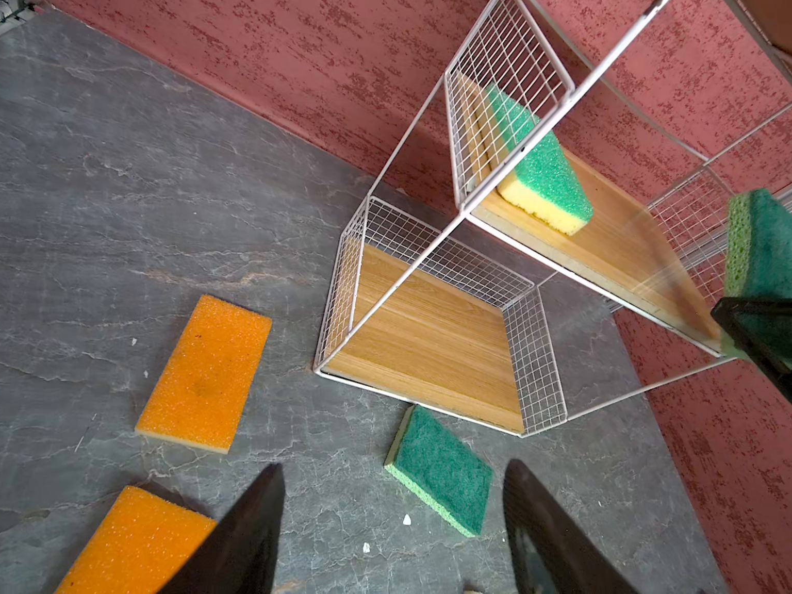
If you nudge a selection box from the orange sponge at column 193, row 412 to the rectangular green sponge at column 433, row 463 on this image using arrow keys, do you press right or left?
Right.

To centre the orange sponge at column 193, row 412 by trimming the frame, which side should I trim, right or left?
Right.

